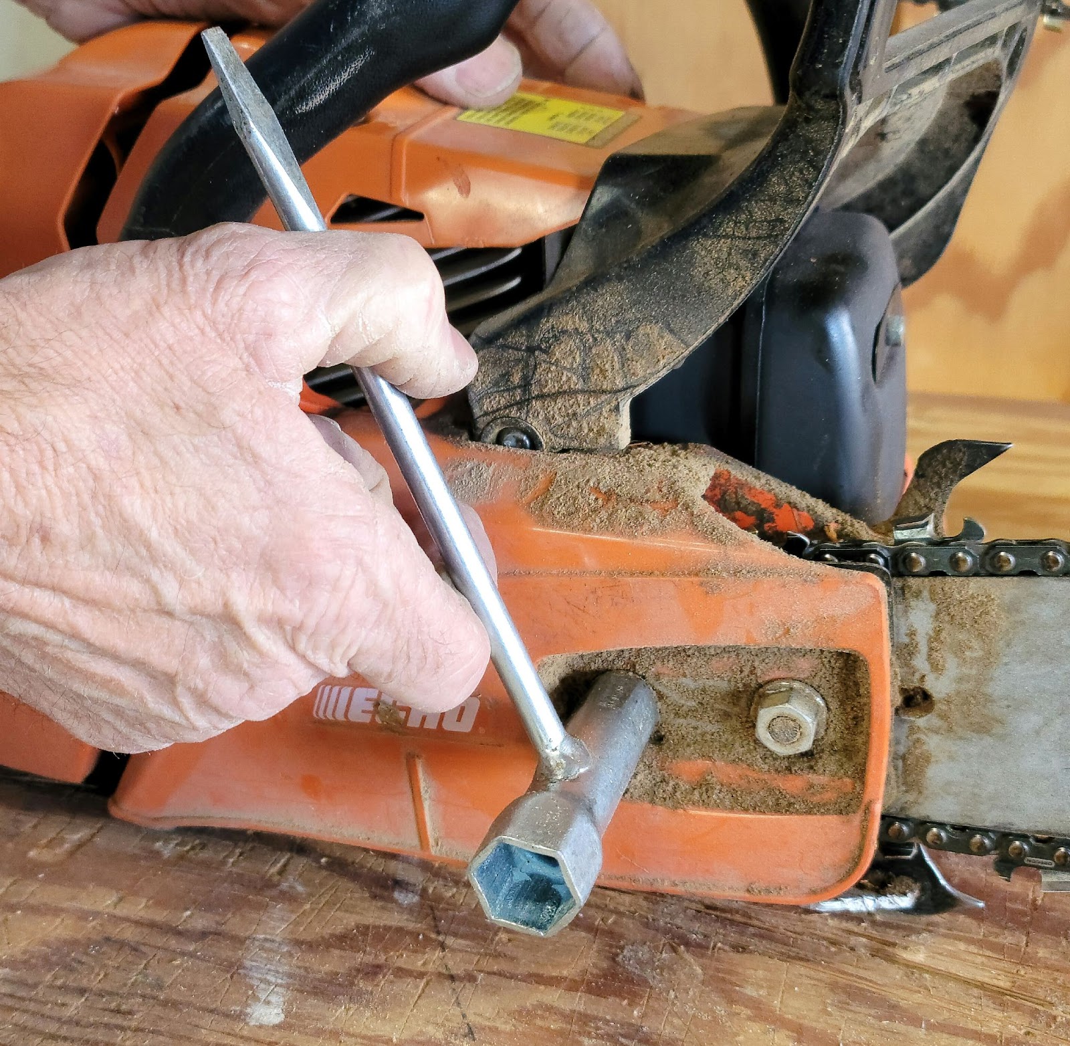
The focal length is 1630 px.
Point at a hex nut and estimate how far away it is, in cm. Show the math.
Pixel: (789, 717)
Endpoints: (773, 680), (804, 751)
Apparent span = sqrt((804 - 773)**2 + (751 - 680)**2) = 77 px
True span ~ 1.8 cm
Depth = focal length * true span / apparent span = 1630 * 1.8 / 77 = 38.1 cm
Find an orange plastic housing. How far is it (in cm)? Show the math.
Pixel: (491, 744)
Endpoints: (133, 760), (887, 669)
Apparent span = sqrt((887 - 133)**2 + (760 - 669)**2) = 759 px
True span ~ 18.5 cm
Depth = focal length * true span / apparent span = 1630 * 18.5 / 759 = 39.7 cm
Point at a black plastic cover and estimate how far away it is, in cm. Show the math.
Pixel: (832, 366)
Endpoints: (827, 212), (838, 507)
Apparent span = sqrt((838 - 827)**2 + (507 - 212)**2) = 295 px
True span ~ 7.2 cm
Depth = focal length * true span / apparent span = 1630 * 7.2 / 295 = 39.8 cm
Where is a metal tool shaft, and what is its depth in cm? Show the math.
Pixel: (399, 429)
Endpoints: (212, 33), (570, 776)
Apparent span = sqrt((570 - 212)**2 + (776 - 33)**2) = 825 px
True span ~ 17.3 cm
Depth = focal length * true span / apparent span = 1630 * 17.3 / 825 = 34.2 cm
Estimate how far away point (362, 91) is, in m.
0.367
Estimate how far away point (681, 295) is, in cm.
37.2
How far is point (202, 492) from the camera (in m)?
0.314
